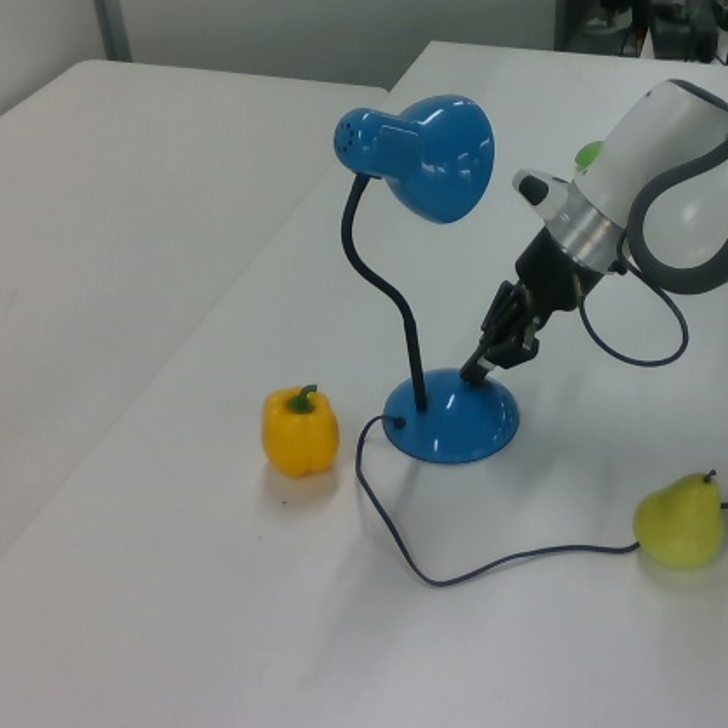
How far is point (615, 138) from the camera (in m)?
0.939
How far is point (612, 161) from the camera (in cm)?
93.7
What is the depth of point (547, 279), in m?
0.984
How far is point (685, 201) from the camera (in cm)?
82.5
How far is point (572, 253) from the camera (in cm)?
97.5
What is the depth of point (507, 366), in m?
1.028
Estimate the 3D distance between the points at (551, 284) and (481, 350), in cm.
10.9
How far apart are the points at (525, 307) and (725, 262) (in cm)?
23.4
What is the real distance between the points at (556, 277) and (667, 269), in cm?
15.7
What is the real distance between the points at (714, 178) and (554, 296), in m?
0.216
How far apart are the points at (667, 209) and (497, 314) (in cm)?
26.1
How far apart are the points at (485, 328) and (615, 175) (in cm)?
22.1
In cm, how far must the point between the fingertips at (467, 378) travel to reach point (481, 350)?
4.3
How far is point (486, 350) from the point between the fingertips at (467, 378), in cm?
4.8
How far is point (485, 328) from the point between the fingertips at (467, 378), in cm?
5.4
